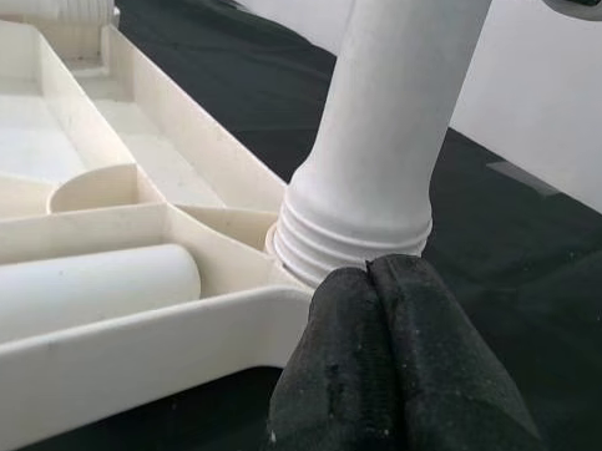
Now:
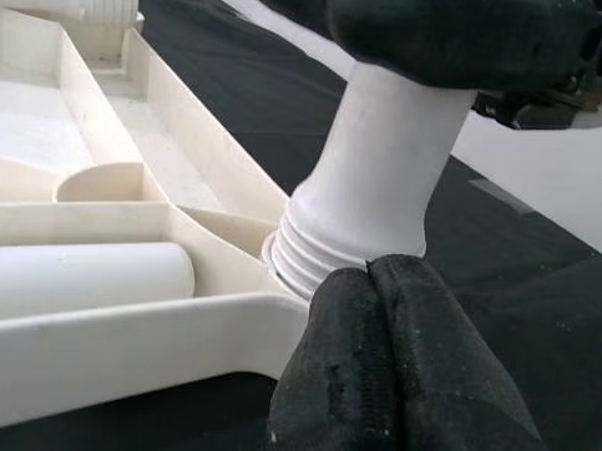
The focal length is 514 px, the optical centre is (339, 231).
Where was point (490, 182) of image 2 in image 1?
[510, 164]
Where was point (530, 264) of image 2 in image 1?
[558, 252]
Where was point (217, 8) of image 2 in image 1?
[216, 1]
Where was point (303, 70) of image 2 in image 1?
[307, 59]
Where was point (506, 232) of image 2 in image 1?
[530, 218]
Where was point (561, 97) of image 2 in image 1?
moved
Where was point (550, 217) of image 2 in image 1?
[577, 198]
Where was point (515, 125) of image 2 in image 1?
moved
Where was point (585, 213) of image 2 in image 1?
out of view
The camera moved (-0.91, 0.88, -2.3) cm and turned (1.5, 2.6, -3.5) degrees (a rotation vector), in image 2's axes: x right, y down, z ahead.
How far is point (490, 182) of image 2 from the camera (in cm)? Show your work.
Match in image 1: (510, 164)
Lens distortion: small
Corrected for the turn = (510, 164) rotated by (-1.5, -2.6, 3.5) degrees = (487, 188)
Parallax in y = 188 - 182 = 6 px, too small to triangulate
Depth by eye ≈ 52.9 cm
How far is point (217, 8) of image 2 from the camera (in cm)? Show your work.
Match in image 1: (216, 1)
Lens distortion: small
Corrected for the turn = (216, 1) rotated by (-1.5, -2.6, 3.5) degrees = (207, 7)
Parallax in x = 207 - 217 = -10 px
Pixels from centre = 207 - 339 = -132 px
Depth = (focal length * move right - pixels from centre * move ahead) / parallax = (514 * (-0.91) - (-132) * (-2.3)) / (-10) = (-467.74 - 303.6) / (-10) = -771.34 / (-10) = 77.1 cm
